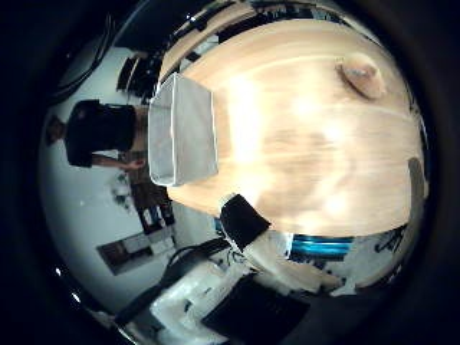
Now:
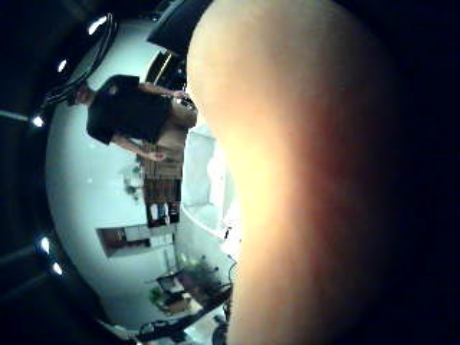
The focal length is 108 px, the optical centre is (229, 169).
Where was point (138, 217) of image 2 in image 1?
[134, 226]
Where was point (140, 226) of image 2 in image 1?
[137, 235]
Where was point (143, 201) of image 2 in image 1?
[134, 208]
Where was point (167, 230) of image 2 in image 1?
[165, 234]
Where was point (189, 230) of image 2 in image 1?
[186, 229]
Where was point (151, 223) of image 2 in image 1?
[147, 229]
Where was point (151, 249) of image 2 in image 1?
[154, 257]
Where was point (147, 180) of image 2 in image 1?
[133, 185]
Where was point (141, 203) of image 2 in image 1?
[132, 210]
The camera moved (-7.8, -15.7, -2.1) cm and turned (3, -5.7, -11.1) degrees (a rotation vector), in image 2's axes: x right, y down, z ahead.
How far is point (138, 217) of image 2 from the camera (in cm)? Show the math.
Same point in image 1: (134, 226)
Lens distortion: too large to triangulate
Estimated depth ~ 183.0 cm
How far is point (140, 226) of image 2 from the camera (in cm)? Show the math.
Same point in image 1: (137, 235)
Lens distortion: too large to triangulate
Estimated depth ~ 186.4 cm
